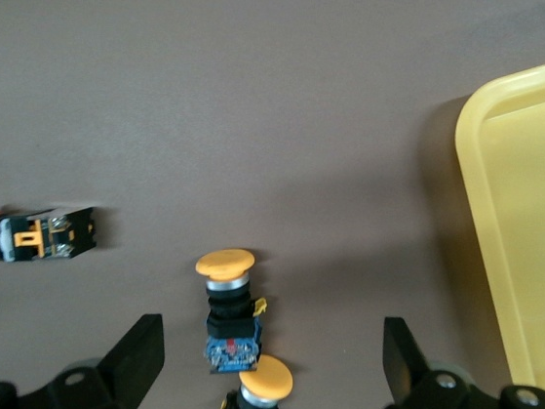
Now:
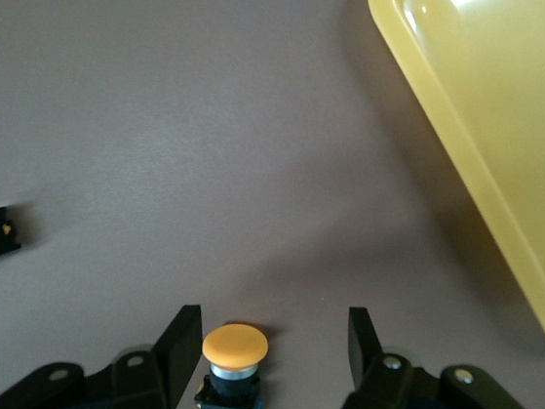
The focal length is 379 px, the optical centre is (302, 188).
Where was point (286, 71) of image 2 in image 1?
[366, 158]
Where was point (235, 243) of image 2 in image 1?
[284, 287]
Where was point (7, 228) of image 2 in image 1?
[90, 228]
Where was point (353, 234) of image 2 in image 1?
[385, 304]
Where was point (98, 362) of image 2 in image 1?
hidden
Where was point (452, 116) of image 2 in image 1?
[497, 238]
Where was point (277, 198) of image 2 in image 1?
[330, 259]
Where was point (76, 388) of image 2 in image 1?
on the gripper
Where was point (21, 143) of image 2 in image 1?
[121, 156]
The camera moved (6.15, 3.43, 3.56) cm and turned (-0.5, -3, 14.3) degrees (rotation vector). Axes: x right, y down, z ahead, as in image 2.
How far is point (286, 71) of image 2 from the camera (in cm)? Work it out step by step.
Match in image 1: (366, 158)
Lens distortion: small
With the camera's turn undone = (366, 158) rotated by (0.5, 3, -14.3) degrees = (377, 137)
Shift in x = 377 − 286 = 91 px
Pixels from centre = 377 − 302 = 75 px
Depth = (focal length × move right − pixels from centre × move ahead) ÷ shift = (379 × 6.15 − 75 × 3.56) ÷ 91 = (2330.85 − 267) ÷ 91 = 2063.85 ÷ 91 = 22.7 cm
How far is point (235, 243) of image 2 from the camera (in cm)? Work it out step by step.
Match in image 1: (284, 287)
Lens distortion: small
With the camera's turn undone = (284, 287) rotated by (0.5, 3, -14.3) degrees = (328, 282)
Shift in x = 328 − 235 = 93 px
Pixels from centre = 328 − 302 = 26 px
Depth = (focal length × move right − pixels from centre × move ahead) ÷ shift = (379 × 6.15 − 26 × 3.56) ÷ 93 = (2330.85 − 92.56) ÷ 93 = 2238.29 ÷ 93 = 24.1 cm
